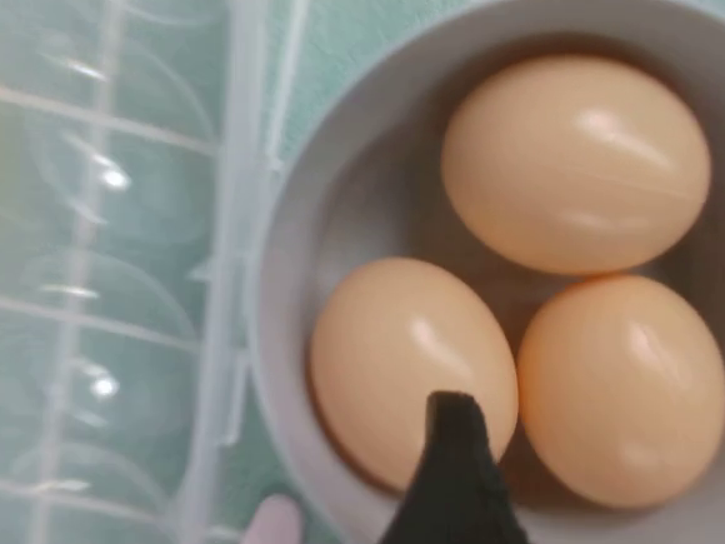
deeper of pixel 328,334 and pixel 214,298 ... pixel 214,298
pixel 678,224 distance from lens (cm) ... 14.9
distance from camera to pixel 660,140 (cm) ... 14.4
